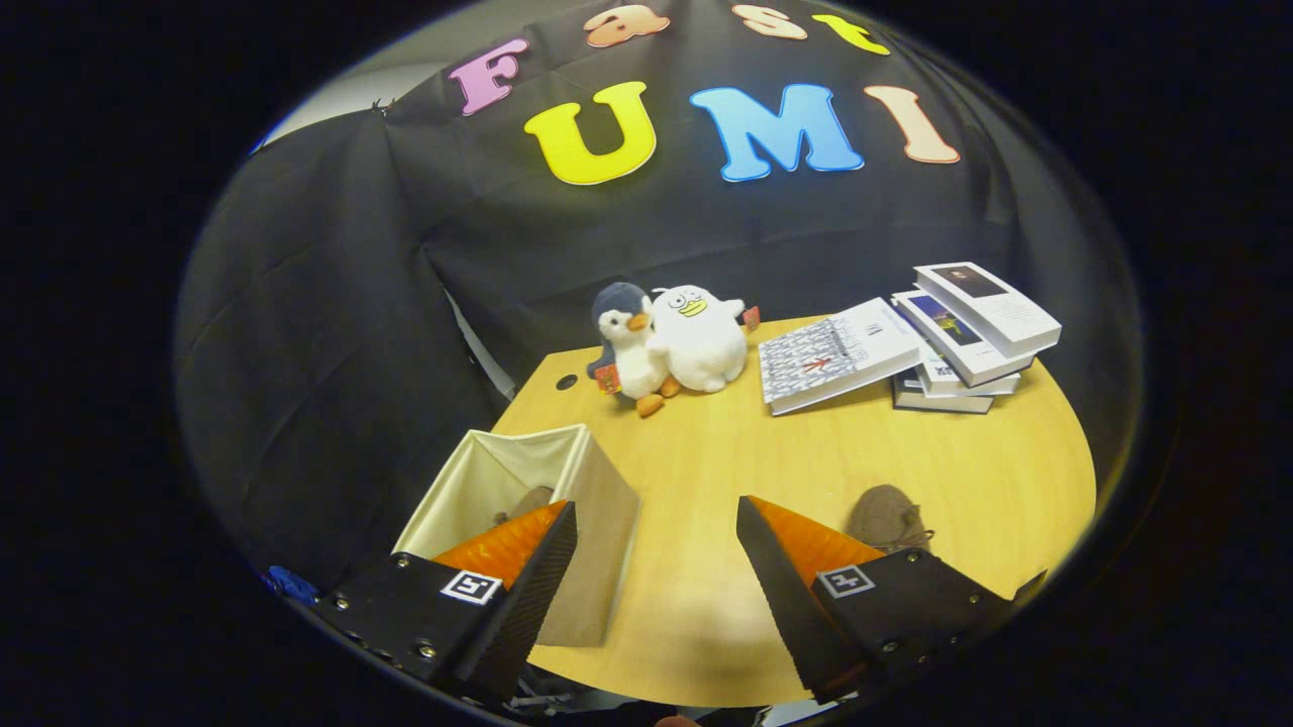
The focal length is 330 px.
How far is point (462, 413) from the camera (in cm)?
92.2
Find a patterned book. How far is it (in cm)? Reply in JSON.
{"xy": [851, 349], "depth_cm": 42.6}
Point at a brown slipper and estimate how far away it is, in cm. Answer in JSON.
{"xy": [886, 526], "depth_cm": 22.4}
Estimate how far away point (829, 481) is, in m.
0.349
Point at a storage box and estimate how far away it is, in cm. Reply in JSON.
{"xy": [500, 465], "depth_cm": 39.1}
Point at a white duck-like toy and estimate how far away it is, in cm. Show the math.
Location: (698, 339)
Endpoints: (655, 333), (746, 344)
Size in pixels = sqrt((746 - 655)^2 + (344 - 333)^2) = 92 px
Physical size ≈ 15.2 cm
Depth = focal length * physical size / size in pixels = 330 * 15.2 / 92 = 54.5 cm
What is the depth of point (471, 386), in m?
0.957
